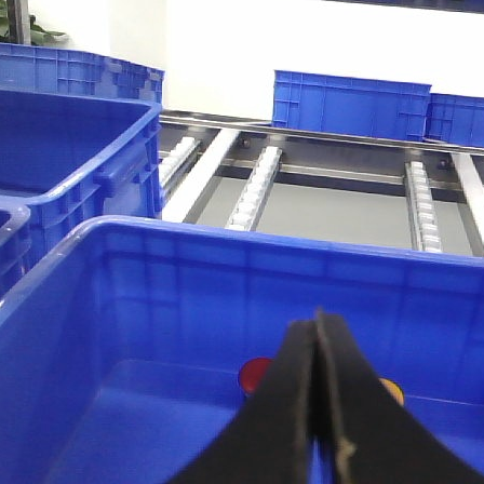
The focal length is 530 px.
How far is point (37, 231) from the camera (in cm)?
48.2
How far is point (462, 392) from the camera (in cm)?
50.2
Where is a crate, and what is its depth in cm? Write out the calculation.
Position in the image: (310, 101)
Edges: (274, 98), (426, 113)
Size in the image = √((426 - 274)² + (113 - 98)²) = 153 px
Real size ≈ 39.3 cm
Depth = focal length · real size / size in the image = 530 · 39.3 / 153 = 136.1 cm
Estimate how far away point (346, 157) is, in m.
1.068
